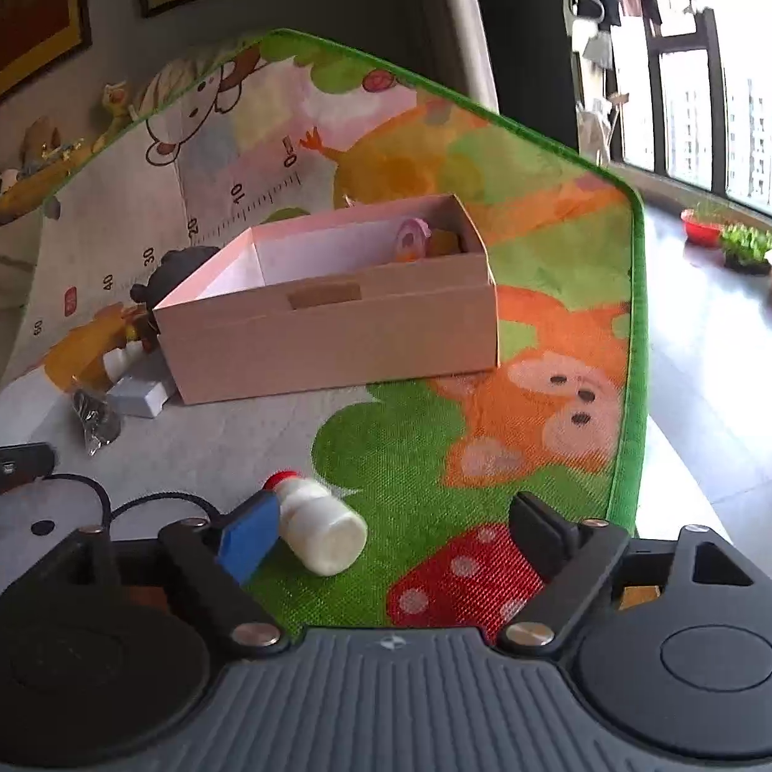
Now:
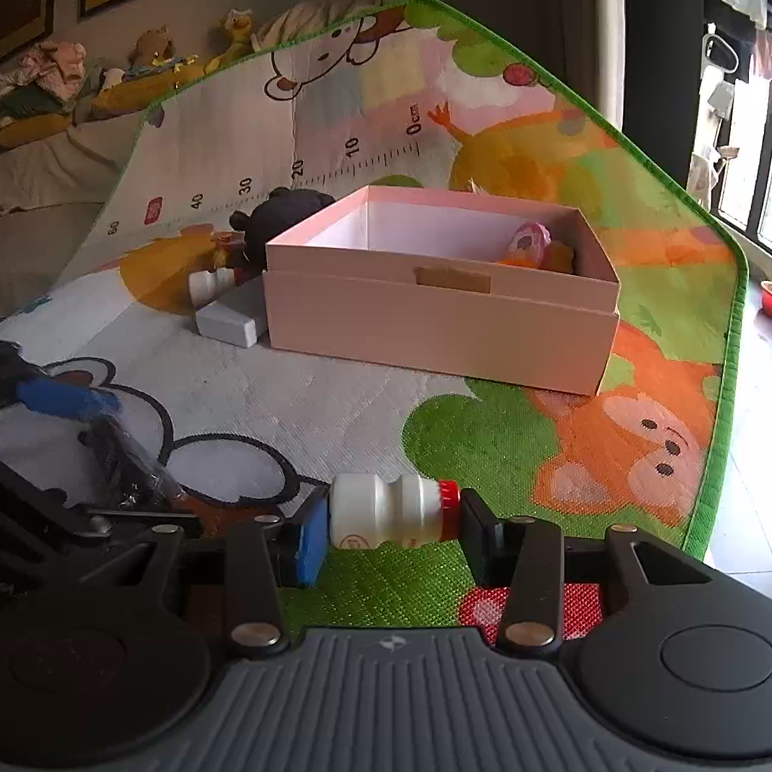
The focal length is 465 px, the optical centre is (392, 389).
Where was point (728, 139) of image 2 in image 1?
[616, 86]
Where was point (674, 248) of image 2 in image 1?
[562, 204]
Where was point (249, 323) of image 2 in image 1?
[154, 389]
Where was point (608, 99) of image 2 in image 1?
[477, 79]
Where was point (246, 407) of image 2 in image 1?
[170, 465]
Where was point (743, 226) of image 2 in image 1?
[650, 167]
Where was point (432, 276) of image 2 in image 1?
[305, 298]
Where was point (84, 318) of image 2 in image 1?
[20, 420]
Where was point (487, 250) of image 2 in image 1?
[376, 258]
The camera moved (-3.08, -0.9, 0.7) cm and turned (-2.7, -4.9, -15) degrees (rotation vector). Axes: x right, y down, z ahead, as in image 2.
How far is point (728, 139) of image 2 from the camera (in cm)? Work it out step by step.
Same point in image 1: (616, 86)
Lens distortion: too large to triangulate
Depth by eye ≈ 246.5 cm
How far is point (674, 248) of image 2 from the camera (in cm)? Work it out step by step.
Same point in image 1: (562, 204)
Lens distortion: too large to triangulate
Depth by eye ≈ 38.9 cm
